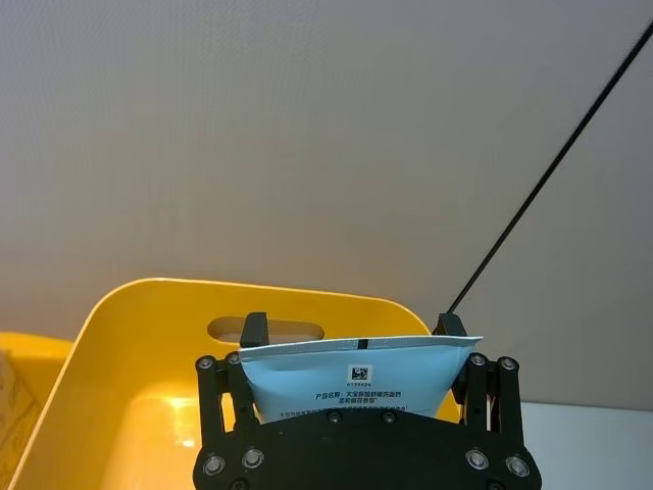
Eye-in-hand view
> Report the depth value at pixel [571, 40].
It's 6.4 inches away.
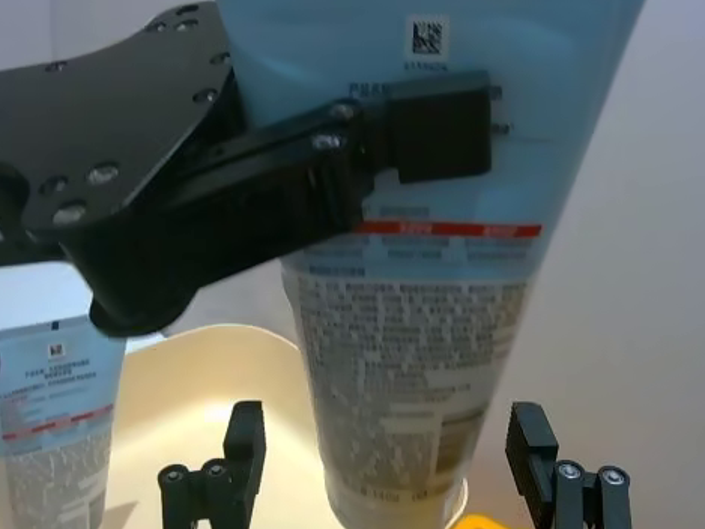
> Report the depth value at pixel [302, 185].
It's 4.0 inches away.
